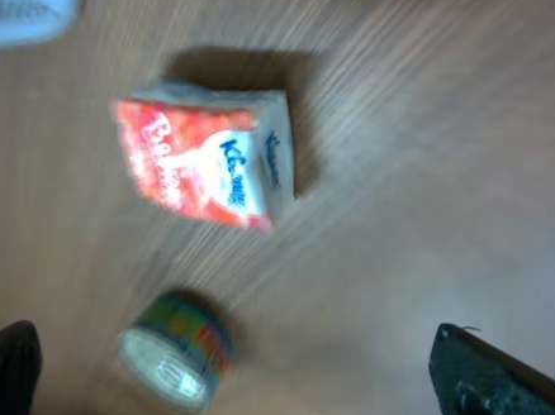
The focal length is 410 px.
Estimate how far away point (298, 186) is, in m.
0.178
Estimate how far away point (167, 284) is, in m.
0.268
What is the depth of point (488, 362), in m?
0.074
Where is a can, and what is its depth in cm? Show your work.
Location: (176, 348)
Edges: (142, 314), (218, 381)
Size in pixels = sqrt((218 - 142)^2 + (381 - 314)^2) = 101 px
Actual size ≈ 6.3 cm
Depth = focal length * actual size / size in pixels = 410 * 6.3 / 101 = 25.6 cm
